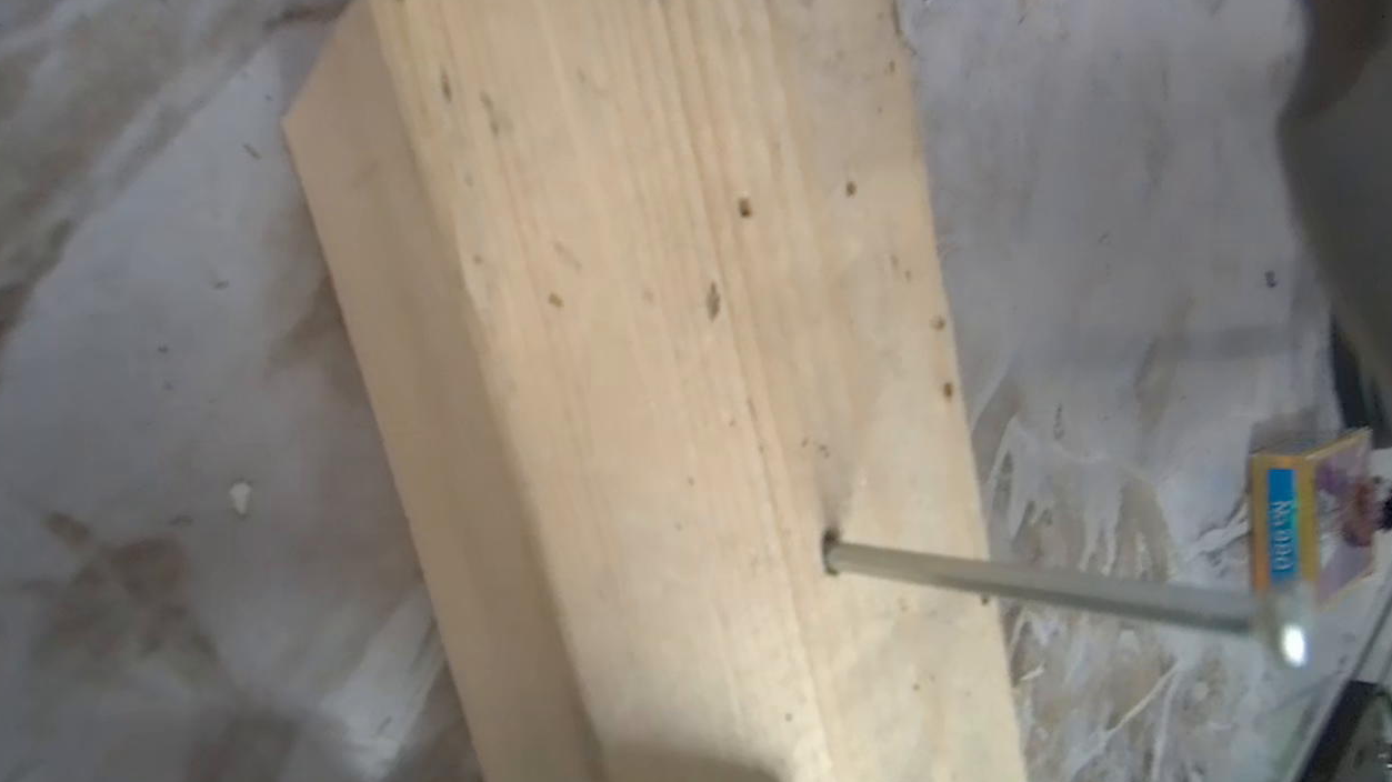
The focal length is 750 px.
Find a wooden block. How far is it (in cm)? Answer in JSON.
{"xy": [616, 182], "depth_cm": 8.3}
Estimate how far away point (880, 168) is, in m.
0.108
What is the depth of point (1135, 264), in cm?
24.3
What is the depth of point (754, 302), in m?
0.095
